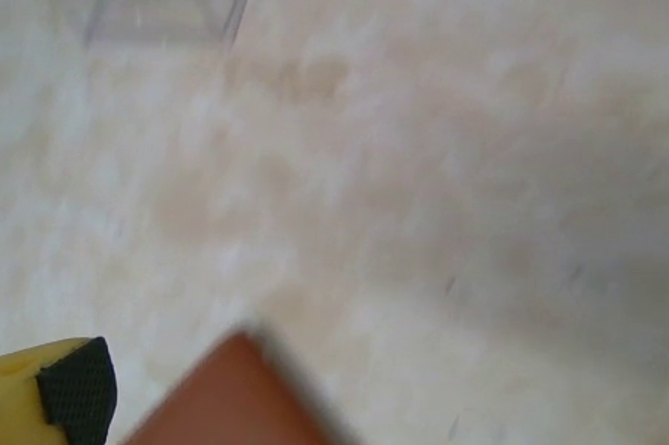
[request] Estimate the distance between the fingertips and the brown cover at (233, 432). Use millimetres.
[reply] Right now, the brown cover at (233, 432) is 167 mm from the gripper tips.
